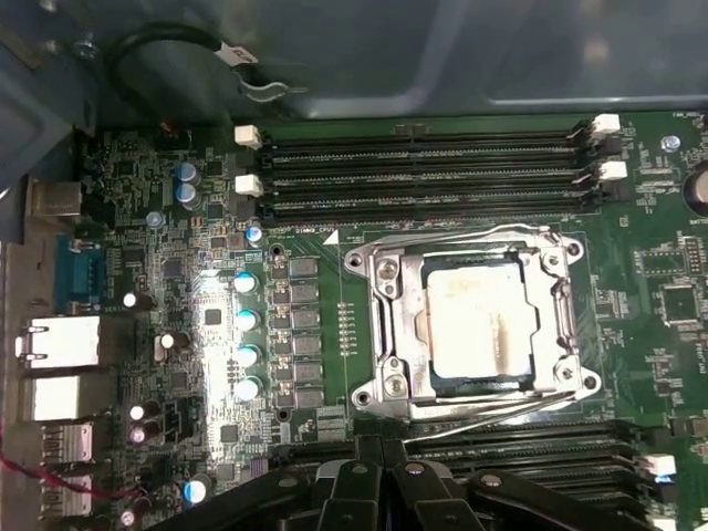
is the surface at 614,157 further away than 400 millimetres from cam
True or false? false
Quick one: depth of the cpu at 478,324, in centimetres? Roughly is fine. It's 18 centimetres away.
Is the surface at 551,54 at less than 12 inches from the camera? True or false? true
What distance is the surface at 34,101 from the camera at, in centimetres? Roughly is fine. 12 centimetres.
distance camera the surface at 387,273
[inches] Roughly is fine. It's about 7 inches away.
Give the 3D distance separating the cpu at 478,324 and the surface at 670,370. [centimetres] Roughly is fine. The distance is about 9 centimetres.
